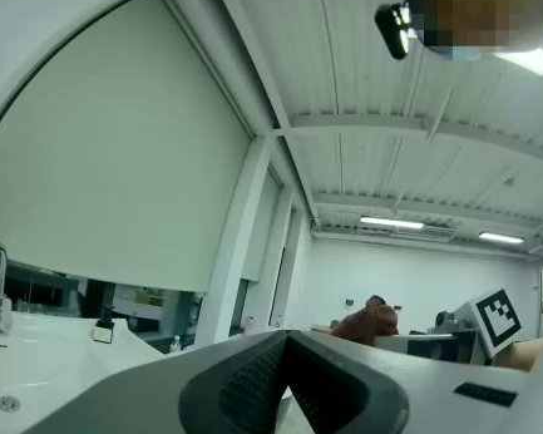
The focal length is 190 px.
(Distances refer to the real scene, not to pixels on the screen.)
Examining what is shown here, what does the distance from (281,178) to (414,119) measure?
1.79 meters

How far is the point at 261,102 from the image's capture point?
5.667ft

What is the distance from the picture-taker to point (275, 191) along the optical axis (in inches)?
106.62

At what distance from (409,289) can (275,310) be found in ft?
10.18

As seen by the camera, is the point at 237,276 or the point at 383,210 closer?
the point at 237,276

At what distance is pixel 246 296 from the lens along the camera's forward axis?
2321 millimetres

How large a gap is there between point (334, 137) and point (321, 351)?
2401mm

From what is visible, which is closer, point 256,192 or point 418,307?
point 256,192

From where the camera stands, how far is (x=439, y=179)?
2121mm

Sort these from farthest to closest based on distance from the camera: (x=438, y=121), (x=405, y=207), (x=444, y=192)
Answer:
(x=405, y=207), (x=444, y=192), (x=438, y=121)

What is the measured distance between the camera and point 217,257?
1.56 metres

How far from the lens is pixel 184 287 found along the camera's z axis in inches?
47.81

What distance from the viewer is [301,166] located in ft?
8.30

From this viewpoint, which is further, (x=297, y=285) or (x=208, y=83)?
(x=297, y=285)

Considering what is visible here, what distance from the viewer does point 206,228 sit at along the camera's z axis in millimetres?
1435

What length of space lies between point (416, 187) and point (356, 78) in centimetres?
194.7

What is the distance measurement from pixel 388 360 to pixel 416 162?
9.089 feet

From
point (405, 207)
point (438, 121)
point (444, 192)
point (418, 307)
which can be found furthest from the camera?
point (418, 307)

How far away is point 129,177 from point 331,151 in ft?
7.26

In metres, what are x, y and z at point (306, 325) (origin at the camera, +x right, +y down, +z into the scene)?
(0.777, 2.430, 3.769)

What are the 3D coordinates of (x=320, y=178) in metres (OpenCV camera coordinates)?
(0.780, -0.626, 2.988)

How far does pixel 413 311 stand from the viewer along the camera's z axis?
126.46 inches

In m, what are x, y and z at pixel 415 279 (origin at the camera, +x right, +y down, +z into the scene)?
(3.283, 1.344, 3.477)
